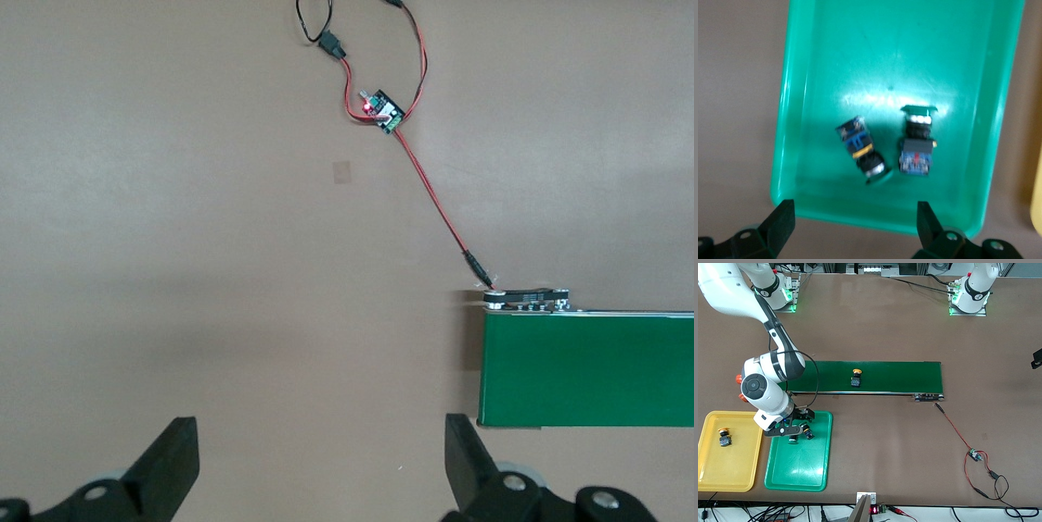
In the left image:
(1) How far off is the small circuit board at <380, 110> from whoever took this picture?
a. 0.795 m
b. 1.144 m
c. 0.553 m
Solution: c. 0.553 m
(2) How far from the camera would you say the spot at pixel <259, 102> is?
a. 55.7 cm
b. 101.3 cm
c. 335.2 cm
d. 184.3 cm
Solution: a. 55.7 cm
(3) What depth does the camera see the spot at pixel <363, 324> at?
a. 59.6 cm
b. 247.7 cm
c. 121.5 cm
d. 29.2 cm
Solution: a. 59.6 cm
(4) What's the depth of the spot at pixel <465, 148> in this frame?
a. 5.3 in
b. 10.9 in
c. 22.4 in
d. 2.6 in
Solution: c. 22.4 in
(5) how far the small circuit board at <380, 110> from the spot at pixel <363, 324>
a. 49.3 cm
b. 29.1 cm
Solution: b. 29.1 cm
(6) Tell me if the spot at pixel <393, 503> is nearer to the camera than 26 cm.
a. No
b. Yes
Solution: a. No
